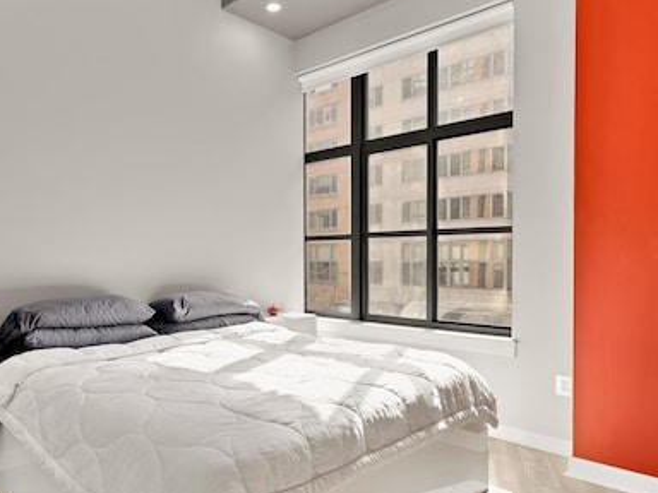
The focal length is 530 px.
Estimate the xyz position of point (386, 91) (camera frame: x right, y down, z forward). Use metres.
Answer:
(0.40, -1.14, 4.12)

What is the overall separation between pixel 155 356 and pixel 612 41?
2.62m

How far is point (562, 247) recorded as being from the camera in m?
3.14

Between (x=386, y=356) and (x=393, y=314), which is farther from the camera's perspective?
(x=393, y=314)

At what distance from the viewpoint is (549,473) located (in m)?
2.81

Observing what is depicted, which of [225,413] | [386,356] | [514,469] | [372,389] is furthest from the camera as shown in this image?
[514,469]

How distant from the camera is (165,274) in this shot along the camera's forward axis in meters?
3.35

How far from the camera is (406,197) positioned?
399 centimetres

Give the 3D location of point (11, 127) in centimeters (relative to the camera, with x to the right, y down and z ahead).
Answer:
(-168, -63, 262)

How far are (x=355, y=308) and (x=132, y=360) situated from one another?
88.4 inches

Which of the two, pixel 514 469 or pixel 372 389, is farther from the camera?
pixel 514 469

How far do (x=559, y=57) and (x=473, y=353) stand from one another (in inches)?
69.2

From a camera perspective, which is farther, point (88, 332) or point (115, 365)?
point (88, 332)

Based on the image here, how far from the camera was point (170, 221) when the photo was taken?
11.2ft

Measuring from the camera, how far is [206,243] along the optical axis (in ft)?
12.0

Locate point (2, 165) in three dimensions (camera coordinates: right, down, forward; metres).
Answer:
(-1.70, -0.43, 2.58)

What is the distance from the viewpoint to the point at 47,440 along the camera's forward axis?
1684mm

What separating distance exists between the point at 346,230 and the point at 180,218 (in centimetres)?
141

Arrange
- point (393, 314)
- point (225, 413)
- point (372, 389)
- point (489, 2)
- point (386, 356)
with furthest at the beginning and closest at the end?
point (393, 314) > point (489, 2) > point (386, 356) > point (372, 389) > point (225, 413)

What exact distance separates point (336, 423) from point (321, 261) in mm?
2905

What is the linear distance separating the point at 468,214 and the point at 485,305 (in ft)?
1.97

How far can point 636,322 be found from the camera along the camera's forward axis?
272 cm

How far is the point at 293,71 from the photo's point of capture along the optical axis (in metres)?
4.44
